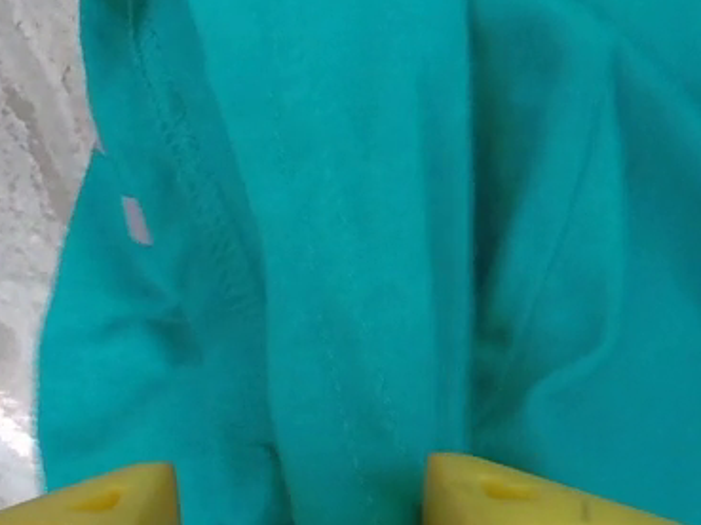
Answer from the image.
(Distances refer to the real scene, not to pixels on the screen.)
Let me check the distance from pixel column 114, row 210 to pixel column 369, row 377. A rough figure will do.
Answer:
About 4 in
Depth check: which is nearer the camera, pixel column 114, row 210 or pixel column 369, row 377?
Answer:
Pixel column 369, row 377
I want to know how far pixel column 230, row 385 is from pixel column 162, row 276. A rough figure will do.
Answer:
About 1 in
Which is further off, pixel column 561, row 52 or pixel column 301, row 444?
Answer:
Pixel column 561, row 52
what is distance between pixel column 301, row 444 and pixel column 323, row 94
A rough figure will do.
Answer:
About 2 in
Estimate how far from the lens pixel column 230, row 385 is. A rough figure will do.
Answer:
About 6 in
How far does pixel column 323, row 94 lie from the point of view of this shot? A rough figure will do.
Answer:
About 4 in
